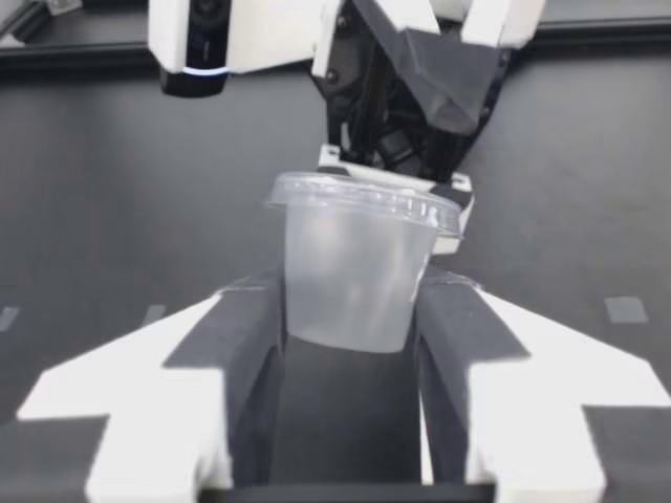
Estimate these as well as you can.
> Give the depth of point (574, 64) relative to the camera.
Around 55.4 cm.
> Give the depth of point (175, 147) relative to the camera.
Around 51.6 cm.
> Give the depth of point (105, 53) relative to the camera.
Around 63.2 cm.
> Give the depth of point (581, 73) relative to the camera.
Around 54.2 cm.
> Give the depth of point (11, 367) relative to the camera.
Around 36.0 cm.
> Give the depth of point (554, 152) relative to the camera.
Around 46.3 cm.
